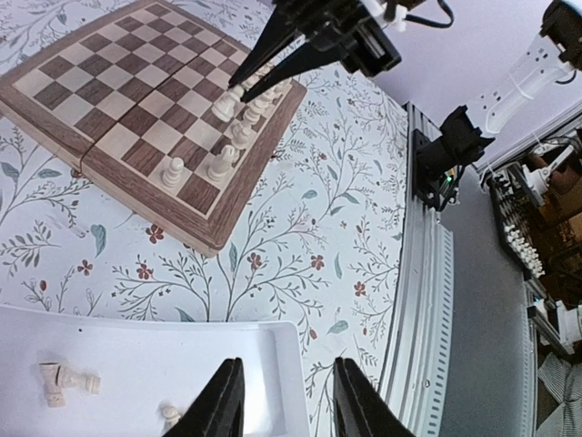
The scene depth at pixel (x=128, y=239) is 24 cm.
The scene depth at the white tray near (x=272, y=350) is 26 cm.
Between pixel (x=375, y=146) and pixel (x=296, y=145), the one closer to the camera is pixel (x=296, y=145).
In this image, the depth of pixel (x=50, y=244) is roughly 20 cm.
The vector from the white tray near (x=272, y=350) to pixel (x=375, y=146) has a length of 37 cm.
In this image, the depth of pixel (x=215, y=339) is roughly 24 cm.
The straight-line distance between pixel (x=215, y=339) and pixel (x=225, y=108) is 18 cm.
Pixel (x=412, y=132) appears at a camera distance of 61 cm.
